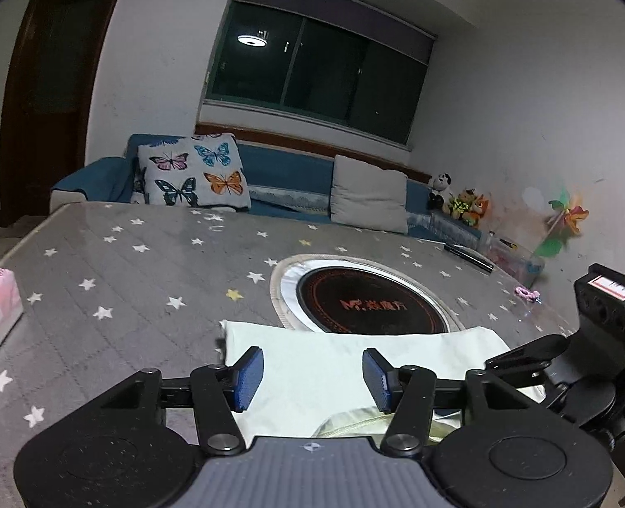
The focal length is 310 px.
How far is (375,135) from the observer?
2933 mm

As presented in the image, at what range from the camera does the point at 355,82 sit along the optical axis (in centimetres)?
265.6

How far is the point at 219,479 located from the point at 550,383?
0.253 m

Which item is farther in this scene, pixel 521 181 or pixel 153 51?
pixel 521 181

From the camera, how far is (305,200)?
207.6 centimetres

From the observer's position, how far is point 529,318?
1.796 feet

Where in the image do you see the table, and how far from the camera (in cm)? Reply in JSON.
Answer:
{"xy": [146, 278], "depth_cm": 35.8}

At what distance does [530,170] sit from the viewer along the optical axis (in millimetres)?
1684

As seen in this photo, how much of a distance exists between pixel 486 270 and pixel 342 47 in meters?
2.646

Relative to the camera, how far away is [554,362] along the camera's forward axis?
0.191 metres

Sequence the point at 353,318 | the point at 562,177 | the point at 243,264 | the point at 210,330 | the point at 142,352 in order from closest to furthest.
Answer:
1. the point at 142,352
2. the point at 210,330
3. the point at 353,318
4. the point at 243,264
5. the point at 562,177

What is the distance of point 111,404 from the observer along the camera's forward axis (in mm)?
65

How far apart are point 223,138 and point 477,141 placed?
1953mm

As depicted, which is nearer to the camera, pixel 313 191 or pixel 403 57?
pixel 313 191

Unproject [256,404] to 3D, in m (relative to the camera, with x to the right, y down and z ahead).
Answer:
(-0.043, 0.113, 0.210)

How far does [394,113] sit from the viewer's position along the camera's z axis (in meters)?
2.903

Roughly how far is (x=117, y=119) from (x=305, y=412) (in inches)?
85.08

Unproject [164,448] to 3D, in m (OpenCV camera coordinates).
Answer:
(-0.031, 0.039, 0.049)
